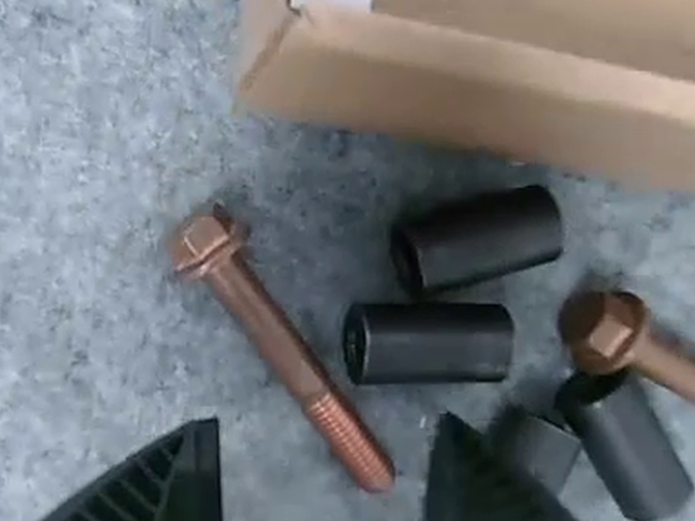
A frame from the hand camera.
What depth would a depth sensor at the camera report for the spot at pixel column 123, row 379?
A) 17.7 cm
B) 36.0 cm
A

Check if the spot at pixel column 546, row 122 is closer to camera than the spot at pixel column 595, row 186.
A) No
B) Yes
B

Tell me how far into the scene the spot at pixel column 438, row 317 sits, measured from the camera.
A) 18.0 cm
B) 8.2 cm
A

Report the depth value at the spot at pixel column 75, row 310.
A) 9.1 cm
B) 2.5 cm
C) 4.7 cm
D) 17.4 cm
D

